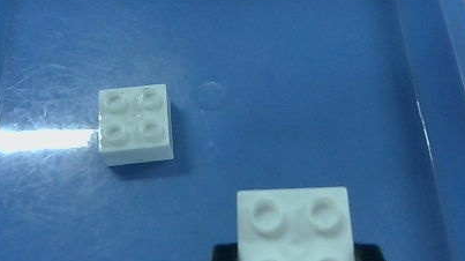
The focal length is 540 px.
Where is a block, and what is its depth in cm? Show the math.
Position in the image: (295, 240)
Endpoints: (239, 251), (352, 245)
Size in pixels = sqrt((352 - 239)^2 + (251 - 245)^2) = 113 px
True size: about 3.2 cm
Depth = focal length * true size / size in pixels = 540 * 3.2 / 113 = 15.3 cm
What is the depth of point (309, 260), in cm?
15.0
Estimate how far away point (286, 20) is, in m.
0.300
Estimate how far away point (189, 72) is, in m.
0.283
